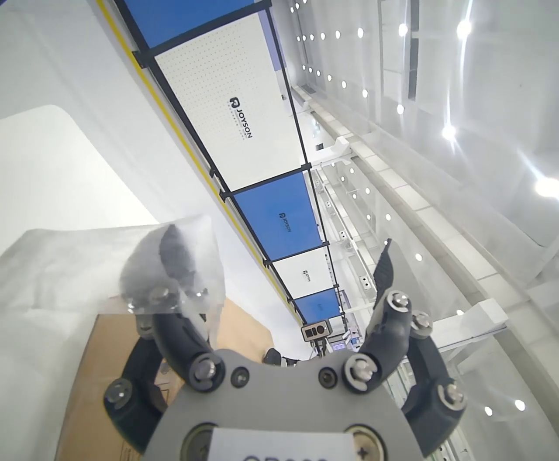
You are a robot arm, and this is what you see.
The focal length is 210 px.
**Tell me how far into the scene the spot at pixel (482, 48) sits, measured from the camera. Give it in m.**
The camera is 3.74 meters from the spot at pixel (482, 48).

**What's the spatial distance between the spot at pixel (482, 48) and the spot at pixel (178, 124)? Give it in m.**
approx 6.11 meters

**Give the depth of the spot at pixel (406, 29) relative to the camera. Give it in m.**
Looks like 4.96 meters.

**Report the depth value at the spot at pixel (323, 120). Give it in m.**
That's 8.22 meters.

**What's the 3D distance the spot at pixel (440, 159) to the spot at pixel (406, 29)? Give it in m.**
Approximately 3.59 meters.

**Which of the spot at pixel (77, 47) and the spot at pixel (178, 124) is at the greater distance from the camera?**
That's the spot at pixel (178, 124).

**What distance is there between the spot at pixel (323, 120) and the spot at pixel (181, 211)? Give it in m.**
Around 8.12 meters.

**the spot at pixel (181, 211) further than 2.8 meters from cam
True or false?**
False.

